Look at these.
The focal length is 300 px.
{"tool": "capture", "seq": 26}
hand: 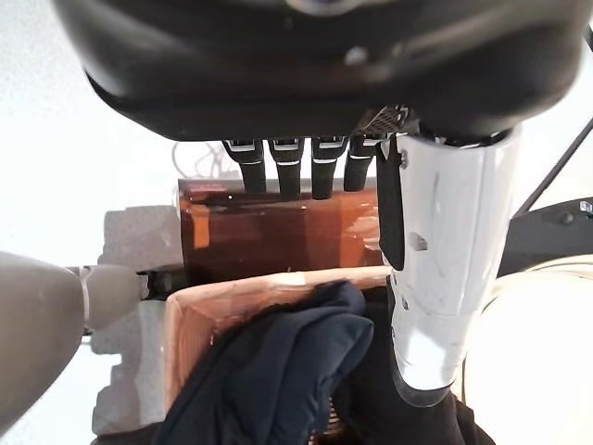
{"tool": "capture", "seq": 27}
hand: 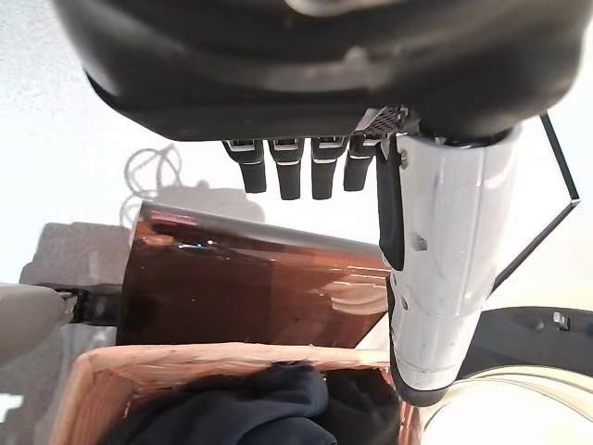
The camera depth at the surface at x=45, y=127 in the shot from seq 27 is 15.5 in.
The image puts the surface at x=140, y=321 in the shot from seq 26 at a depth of 18.1 in.
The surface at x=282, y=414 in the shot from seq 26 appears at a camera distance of 7.4 in.
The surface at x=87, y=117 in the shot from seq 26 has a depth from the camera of 17.9 in.
